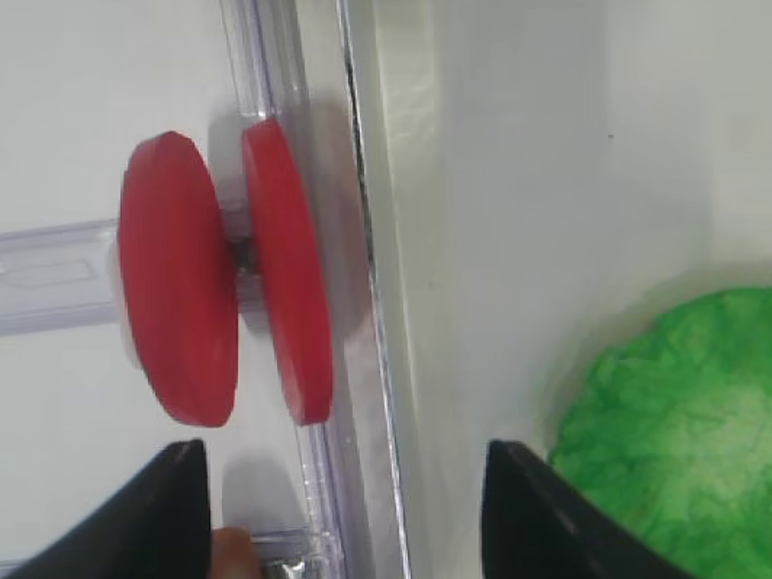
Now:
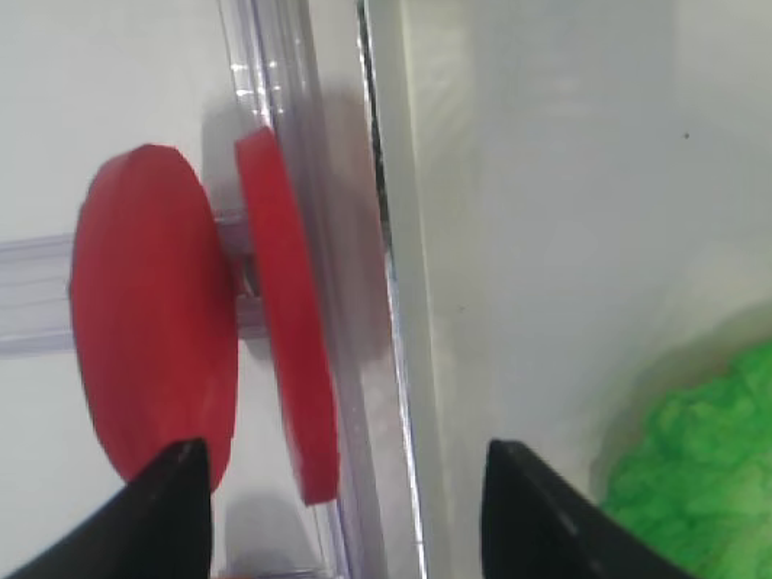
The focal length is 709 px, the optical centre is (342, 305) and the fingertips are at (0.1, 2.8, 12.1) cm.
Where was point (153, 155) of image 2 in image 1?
[175, 143]
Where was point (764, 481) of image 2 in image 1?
[689, 426]
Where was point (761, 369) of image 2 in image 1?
[679, 327]
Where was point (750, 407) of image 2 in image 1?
[673, 360]
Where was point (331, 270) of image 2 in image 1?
[319, 253]
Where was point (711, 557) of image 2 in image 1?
[650, 497]
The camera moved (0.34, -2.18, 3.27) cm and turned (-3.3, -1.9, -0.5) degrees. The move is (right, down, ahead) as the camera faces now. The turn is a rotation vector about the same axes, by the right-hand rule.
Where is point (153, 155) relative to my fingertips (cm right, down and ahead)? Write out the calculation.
Match in image 1: (175, 143)
Lens distortion: small
Corrected for the turn = (175, 143) rotated by (3.3, 1.9, 0.5) degrees = (199, 99)
Parallax in y = 99 - 155 = -56 px
Pixels from centre = 99 - 305 = -206 px
Depth = (focal length · move down - pixels from centre · move ahead) / parallax = (709 · (-2.18) - (-206) · 3.27) / (-56) = (-1545.62 - (-673.62)) / (-56) = -872 / (-56) = 15.6 cm
Right of the camera = (x - centre x) · depth / focal length = (153 - 342) · 15.6 / 709 = -4.2 cm
Down from the camera = (y - centre y) · depth / focal length = (155 - 305) · 15.6 / 709 = -3.3 cm
From the fingertips = (right, down, depth) - fingertips = (-4.2, -3.3, 15.6) - (0.1, 2.8, 12.1) = (-4.3, -6.1, 3.5) cm
Would closing now pinch that exact spot? no
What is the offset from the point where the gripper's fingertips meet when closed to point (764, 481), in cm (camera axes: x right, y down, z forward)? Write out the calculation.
Match in image 1: (689, 426)
Lens distortion: small
Corrected for the turn = (689, 426) rotated by (3.3, 1.9, 0.5) degrees = (715, 389)
Parallax in y = 389 - 481 = -92 px
Pixels from centre = 389 - 305 = 84 px
Depth = (focal length · move down - pixels from centre · move ahead) / parallax = (709 · (-2.18) - 84 · 3.27) / (-92) = (-1545.62 - 274.68) / (-92) = -1820.3 / (-92) = 19.8 cm
Right of the camera ≈ 11.6 cm
Down from the camera ≈ 4.9 cm
From the fingertips = (right, down, depth) - fingertips = (11.6, 4.9, 19.8) - (0.1, 2.8, 12.1) = (11.5, 2.1, 7.7) cm
Would closing now pinch that exact spot? no
